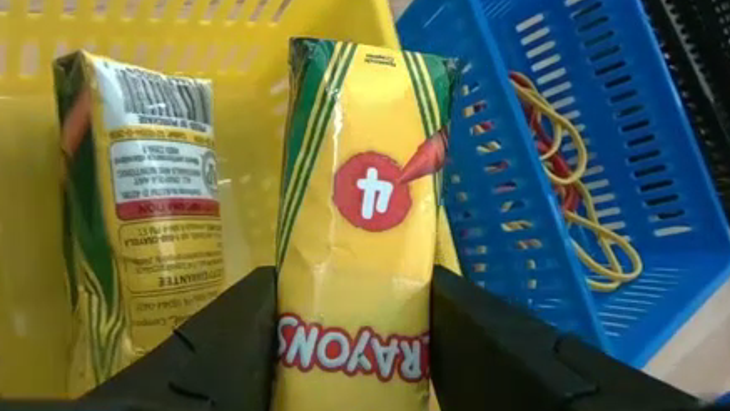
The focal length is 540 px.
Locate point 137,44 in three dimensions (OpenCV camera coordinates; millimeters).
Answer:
(-62, -44, 140)

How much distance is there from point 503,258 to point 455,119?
0.172ft

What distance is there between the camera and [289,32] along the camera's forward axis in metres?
0.162

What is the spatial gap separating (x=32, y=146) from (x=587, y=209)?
0.233 m

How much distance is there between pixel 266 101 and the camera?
182 millimetres

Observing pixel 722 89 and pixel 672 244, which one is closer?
pixel 672 244

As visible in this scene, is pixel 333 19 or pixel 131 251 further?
pixel 333 19

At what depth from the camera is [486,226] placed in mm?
201

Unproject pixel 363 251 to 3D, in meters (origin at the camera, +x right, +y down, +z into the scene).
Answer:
(-0.001, 0.008, 0.097)

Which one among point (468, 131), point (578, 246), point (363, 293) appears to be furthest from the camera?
point (578, 246)

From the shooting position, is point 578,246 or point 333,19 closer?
point 333,19

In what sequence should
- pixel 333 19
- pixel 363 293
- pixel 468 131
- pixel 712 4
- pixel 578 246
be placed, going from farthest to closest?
pixel 712 4, pixel 578 246, pixel 468 131, pixel 333 19, pixel 363 293

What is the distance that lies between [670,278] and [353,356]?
0.191 m

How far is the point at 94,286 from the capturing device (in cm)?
10.3

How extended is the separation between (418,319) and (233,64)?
0.350ft

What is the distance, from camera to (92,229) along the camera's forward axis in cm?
10.3

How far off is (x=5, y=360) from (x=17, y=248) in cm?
2.8

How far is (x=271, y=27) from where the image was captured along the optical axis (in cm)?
15.7

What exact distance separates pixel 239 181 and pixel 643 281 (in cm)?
17.2

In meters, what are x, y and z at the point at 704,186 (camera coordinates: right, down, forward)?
(0.141, -0.008, 0.243)

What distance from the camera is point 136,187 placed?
104 millimetres

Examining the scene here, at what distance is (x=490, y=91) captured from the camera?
177mm

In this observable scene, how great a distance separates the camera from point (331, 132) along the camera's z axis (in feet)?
0.332
